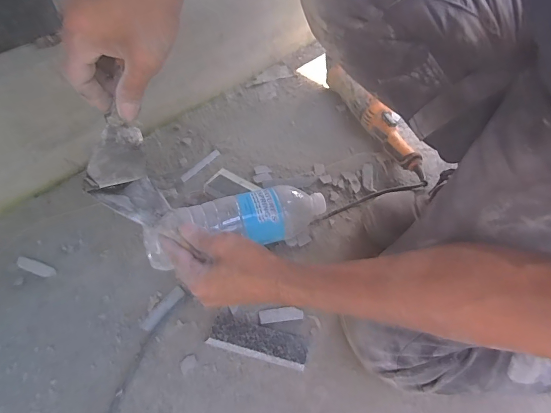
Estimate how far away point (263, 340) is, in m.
0.42
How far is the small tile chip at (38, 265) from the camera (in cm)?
48.0
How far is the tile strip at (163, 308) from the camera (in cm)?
45.7
